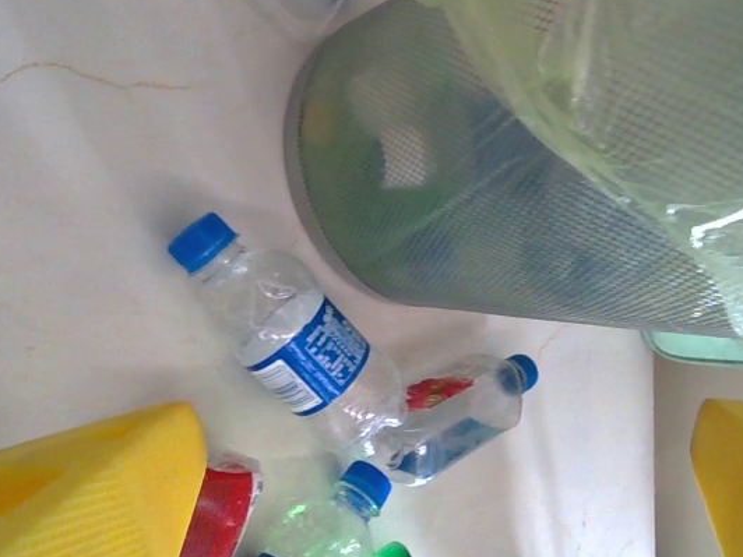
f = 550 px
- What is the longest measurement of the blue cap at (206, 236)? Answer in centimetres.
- 3 cm
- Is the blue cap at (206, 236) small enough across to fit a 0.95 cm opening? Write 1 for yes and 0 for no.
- 0
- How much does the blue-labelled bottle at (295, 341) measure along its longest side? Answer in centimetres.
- 15 cm
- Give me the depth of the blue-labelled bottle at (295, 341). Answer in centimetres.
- 27 cm
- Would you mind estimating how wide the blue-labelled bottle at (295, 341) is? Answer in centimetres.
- 5 cm
